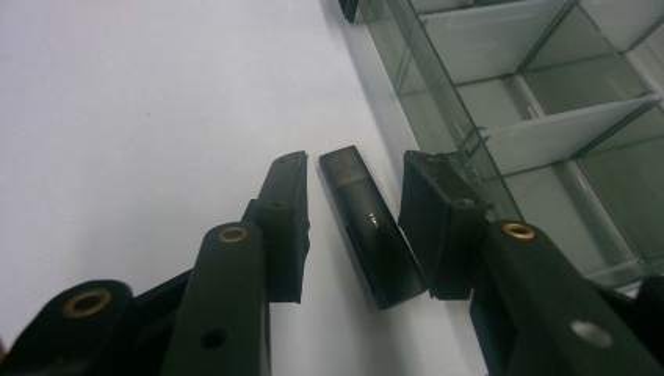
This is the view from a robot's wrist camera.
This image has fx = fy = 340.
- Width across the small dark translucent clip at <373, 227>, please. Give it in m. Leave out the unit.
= 0.018
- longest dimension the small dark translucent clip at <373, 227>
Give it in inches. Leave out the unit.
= 2.4
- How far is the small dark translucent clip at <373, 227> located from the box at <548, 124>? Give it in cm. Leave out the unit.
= 6.4
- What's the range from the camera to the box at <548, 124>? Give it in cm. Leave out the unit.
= 10.5
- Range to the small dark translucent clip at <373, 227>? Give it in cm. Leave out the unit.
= 12.1
